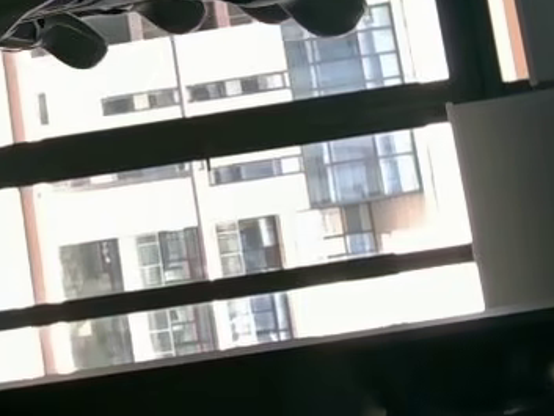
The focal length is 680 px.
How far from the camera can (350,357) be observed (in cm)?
39.2

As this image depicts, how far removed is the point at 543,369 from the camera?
399 millimetres

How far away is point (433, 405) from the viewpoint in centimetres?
39.3

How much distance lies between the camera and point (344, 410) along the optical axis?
15.31 inches

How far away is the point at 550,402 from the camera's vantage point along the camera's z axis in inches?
15.65

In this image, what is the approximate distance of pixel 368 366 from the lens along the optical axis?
39.2cm
